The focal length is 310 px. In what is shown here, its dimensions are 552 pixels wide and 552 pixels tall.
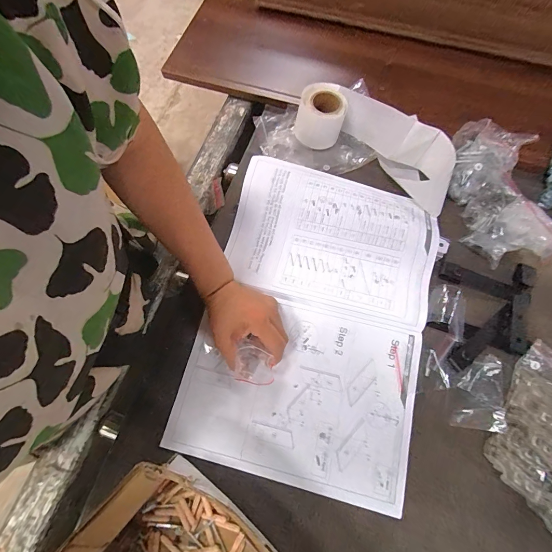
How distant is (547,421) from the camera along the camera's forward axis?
1.149ft

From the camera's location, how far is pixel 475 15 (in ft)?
2.026

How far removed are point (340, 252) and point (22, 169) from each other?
359 millimetres

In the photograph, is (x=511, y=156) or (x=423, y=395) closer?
(x=423, y=395)

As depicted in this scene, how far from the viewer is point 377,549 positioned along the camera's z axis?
342mm

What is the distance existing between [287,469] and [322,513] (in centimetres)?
5.9

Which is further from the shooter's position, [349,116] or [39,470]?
[349,116]

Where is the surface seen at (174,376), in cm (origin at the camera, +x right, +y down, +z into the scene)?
(-12.9, 12.8, 39.6)

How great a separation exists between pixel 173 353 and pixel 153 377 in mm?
37

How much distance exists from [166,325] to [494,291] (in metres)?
0.451

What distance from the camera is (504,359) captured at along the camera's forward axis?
0.395 meters

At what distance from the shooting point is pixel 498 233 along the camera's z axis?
0.433 m

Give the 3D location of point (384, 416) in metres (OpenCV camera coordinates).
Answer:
(0.132, 0.170, 0.379)

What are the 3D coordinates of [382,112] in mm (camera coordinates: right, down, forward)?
(159, -245, 468)

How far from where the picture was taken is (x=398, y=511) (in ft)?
1.140

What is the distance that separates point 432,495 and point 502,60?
73.0 cm

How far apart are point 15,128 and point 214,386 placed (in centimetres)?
31.9

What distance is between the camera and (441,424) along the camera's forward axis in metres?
0.376

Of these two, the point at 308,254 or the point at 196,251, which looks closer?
the point at 196,251

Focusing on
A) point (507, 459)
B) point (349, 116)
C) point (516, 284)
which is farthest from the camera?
point (349, 116)

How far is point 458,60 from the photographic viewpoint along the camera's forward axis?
0.586 m

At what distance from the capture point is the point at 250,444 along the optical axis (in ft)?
1.211

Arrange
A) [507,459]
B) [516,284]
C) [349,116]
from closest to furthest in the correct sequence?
1. [507,459]
2. [516,284]
3. [349,116]
